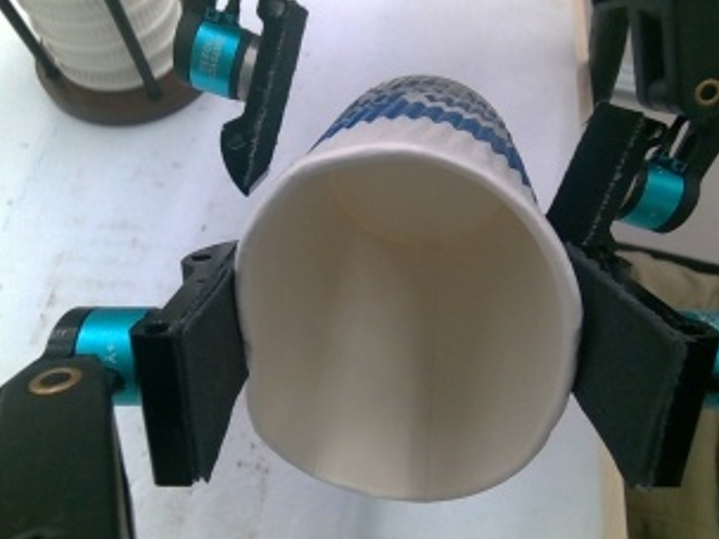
| point (290, 533) distance to camera | 8.2 inches |
| the cup near (409, 345) camera range | 5.0 inches |
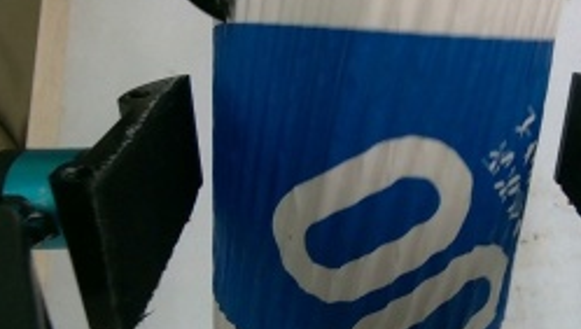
| the cup wall near (381, 143) distance to camera | 2.4 inches |
| point (29, 12) camera range | 13.1 inches |
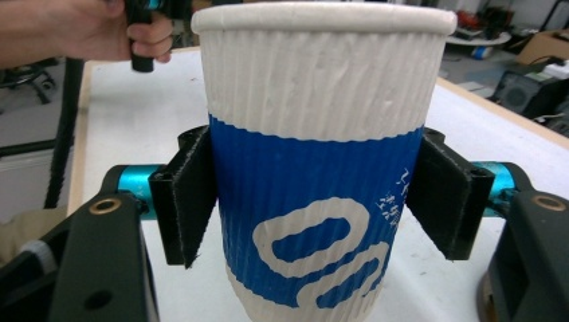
| the cup near (316, 154) distance to camera | 2.6 inches |
| point (114, 181) camera range | 3.2 inches |
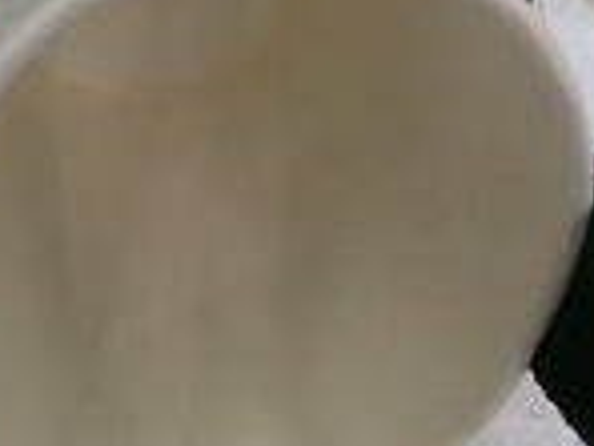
| point (34, 30) distance to camera | 2.6 inches |
| the cup near (250, 255) camera range | 4.9 inches |
